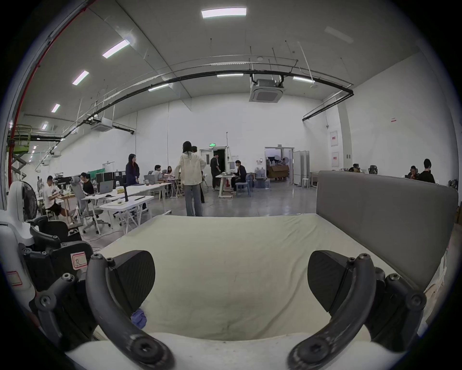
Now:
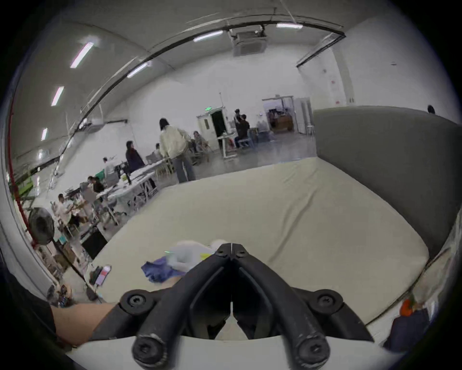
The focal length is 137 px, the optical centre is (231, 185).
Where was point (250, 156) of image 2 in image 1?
[244, 200]
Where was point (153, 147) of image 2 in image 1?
[151, 167]
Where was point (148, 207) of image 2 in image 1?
[140, 232]
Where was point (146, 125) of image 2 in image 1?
[150, 143]
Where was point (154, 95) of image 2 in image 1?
[165, 116]
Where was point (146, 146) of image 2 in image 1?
[145, 164]
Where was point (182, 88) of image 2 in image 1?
[193, 118]
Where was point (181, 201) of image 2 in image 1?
[180, 236]
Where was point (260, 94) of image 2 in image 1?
[264, 141]
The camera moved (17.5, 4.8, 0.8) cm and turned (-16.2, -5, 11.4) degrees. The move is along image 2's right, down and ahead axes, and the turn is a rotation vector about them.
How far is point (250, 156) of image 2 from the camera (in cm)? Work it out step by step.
Match in image 1: (244, 200)
Lens distortion: small
Corrected for the turn = (244, 200) rotated by (16.2, 5, -11.4) degrees = (255, 157)
Parallax in x = 255 − 250 = 5 px, too small to triangulate
Depth by eye ≈ 414.9 cm
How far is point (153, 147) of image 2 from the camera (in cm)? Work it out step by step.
Match in image 1: (151, 167)
Lens distortion: too large to triangulate
Depth by eye ≈ 726.1 cm
